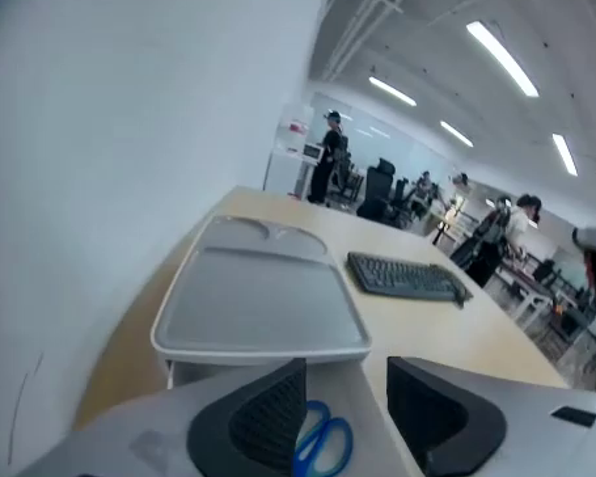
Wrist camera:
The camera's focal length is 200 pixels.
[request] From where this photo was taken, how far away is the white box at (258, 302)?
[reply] 7.6 in
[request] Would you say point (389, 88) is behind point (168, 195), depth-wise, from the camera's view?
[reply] yes
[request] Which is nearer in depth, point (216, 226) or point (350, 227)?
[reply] point (216, 226)
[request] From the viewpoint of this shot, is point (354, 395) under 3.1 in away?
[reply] no
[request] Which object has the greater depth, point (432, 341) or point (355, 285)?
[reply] point (355, 285)
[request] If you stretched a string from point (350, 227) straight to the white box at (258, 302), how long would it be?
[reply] 23.5 in
